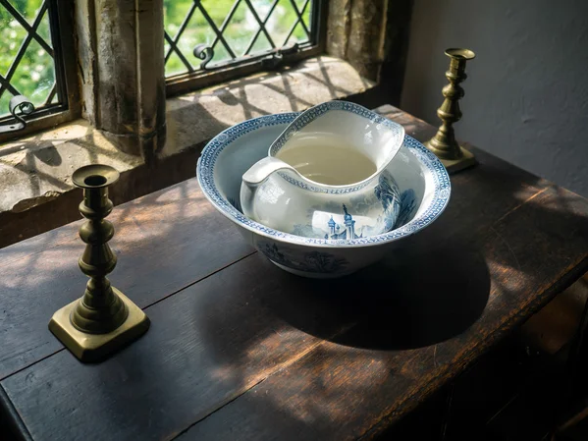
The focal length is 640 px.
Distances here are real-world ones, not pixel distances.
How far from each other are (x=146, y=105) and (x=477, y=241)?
0.80 m

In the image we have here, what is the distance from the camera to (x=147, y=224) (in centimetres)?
108

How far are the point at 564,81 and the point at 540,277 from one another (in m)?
0.86

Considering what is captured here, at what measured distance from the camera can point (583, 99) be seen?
167 cm

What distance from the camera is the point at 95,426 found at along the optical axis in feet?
2.46

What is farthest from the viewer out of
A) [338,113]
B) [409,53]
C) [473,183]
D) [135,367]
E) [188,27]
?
[409,53]

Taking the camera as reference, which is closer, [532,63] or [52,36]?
[52,36]

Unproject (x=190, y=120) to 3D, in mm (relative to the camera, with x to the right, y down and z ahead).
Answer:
(-264, -256, 1649)

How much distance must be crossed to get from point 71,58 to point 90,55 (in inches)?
3.6

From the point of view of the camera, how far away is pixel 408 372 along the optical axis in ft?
2.79

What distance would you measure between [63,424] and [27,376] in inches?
3.7

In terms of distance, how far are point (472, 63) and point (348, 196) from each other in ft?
3.66

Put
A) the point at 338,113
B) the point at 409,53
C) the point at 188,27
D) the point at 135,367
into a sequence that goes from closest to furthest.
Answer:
1. the point at 135,367
2. the point at 338,113
3. the point at 188,27
4. the point at 409,53

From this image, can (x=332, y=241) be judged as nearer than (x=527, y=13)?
Yes

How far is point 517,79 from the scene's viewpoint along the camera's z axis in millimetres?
1782

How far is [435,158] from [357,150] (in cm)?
13

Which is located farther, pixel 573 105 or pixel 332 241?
pixel 573 105

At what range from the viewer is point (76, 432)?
29.2 inches

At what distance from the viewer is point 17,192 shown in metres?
1.37

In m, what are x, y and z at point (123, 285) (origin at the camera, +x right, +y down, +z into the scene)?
(-0.25, 0.10, 0.95)

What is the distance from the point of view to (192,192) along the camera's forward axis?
3.80 ft

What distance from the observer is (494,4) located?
5.77ft

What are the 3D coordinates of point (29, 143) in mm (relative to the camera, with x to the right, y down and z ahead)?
(-603, -175, 1471)
